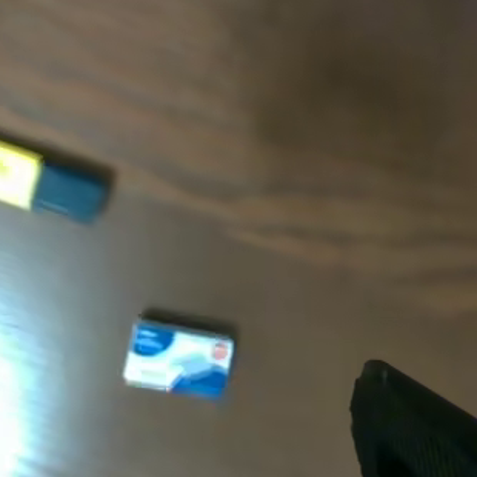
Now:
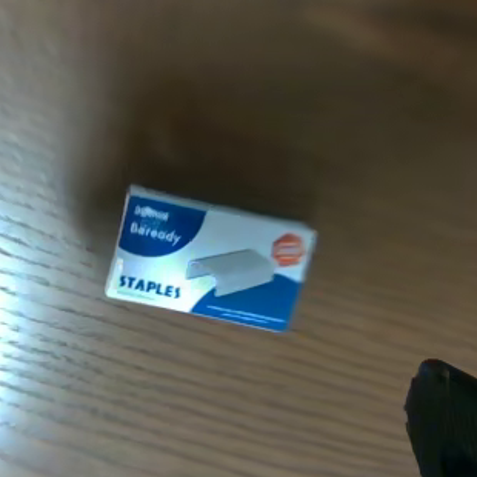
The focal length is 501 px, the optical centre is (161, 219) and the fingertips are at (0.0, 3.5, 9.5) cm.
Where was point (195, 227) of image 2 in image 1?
[170, 340]
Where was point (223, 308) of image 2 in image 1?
[187, 383]
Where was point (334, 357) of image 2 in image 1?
[252, 414]
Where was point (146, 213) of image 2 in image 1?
[144, 333]
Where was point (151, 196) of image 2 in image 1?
[147, 323]
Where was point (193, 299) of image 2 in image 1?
[170, 379]
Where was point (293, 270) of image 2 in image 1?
[222, 361]
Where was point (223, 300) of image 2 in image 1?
[186, 378]
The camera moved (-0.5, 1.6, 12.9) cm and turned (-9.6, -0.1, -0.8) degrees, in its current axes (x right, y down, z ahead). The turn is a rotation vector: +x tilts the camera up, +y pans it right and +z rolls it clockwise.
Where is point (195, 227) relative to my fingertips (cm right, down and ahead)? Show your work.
Same point in image 1: (170, 340)
Lens distortion: small
Without the rotation = (170, 340) rotated by (9.6, 0.1, 0.8) degrees = (170, 254)
Parallax in y = 254 - 227 = 27 px
Pixels from centre = 254 - 219 = 35 px
Depth = (focal length × move down - pixels from centre × move ahead) / parallax = (501 × 1.6 - 35 × 12.9) / 27 = (801.6 - 451.5) / 27 = 350.1 / 27 = 13.0 cm
Right of the camera = (x - centre x) × depth / focal length = (195 - 161) × 13.0 / 501 = 0.9 cm
Down from the camera = (y - centre y) × depth / focal length = (227 - 219) × 13.0 / 501 = 0.2 cm
Offset = (right, down, depth) - fingertips = (0.9, 0.2, 13.0) - (0.0, 3.5, 9.5) = (0.9, -3.3, 3.5) cm
Between the fingers? no
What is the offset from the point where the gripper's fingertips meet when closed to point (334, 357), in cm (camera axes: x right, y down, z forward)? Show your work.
Same point in image 1: (252, 414)
Lens distortion: small
Without the rotation = (252, 414) rotated by (9.6, 0.1, 0.8) degrees = (246, 324)
Parallax in x = 246 - 334 = -88 px
Pixels from centre = 246 - 161 = 85 px
Depth = (focal length × move right - pixels from centre × move ahead) / parallax = (501 × (-0.5) - 85 × 12.9) / (-88) = (-250.5 - 1096.5) / (-88) = -1347 / (-88) = 15.3 cm
Right of the camera = (x - centre x) × depth / focal length = (334 - 161) × 15.3 / 501 = 5.3 cm
Down from the camera = (y - centre y) × depth / focal length = (357 - 219) × 15.3 / 501 = 4.2 cm
Offset = (right, down, depth) - fingertips = (5.3, 4.2, 15.3) - (0.0, 3.5, 9.5) = (5.3, 0.7, 5.8) cm
Between the fingers? no
